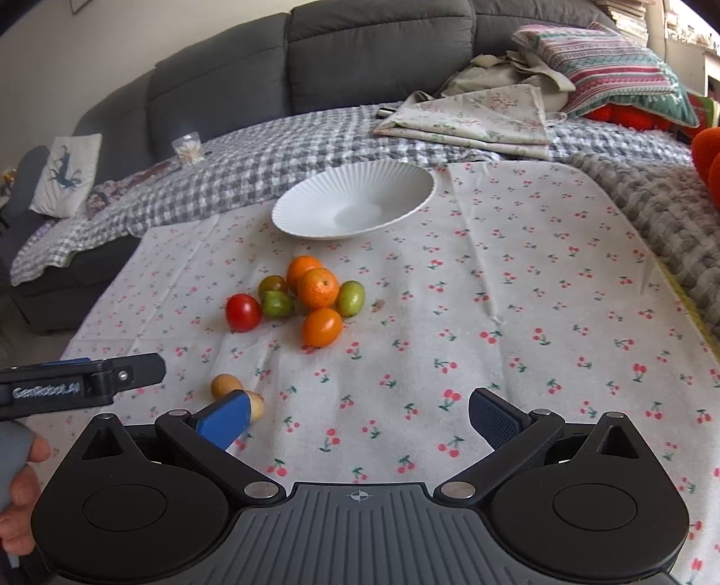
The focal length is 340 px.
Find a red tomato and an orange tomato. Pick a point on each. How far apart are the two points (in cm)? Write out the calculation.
Red tomato: at (243, 313), depth ≈ 31.1 cm
Orange tomato: at (323, 323), depth ≈ 28.3 cm
Difference in the image plane ≈ 8.2 cm
Depth difference = 31.1 − 28.3 = 2.8 cm
Straight-line distance = √(difference in the image plane² + depth difference²) = √(8.2² + 2.8²) = 8.7 cm
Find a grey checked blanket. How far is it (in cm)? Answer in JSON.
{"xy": [253, 163], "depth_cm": 56.2}
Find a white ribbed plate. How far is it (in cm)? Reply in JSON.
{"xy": [361, 198], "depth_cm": 47.0}
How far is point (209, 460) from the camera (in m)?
0.065
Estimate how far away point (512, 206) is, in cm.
38.9
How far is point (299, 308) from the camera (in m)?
0.333
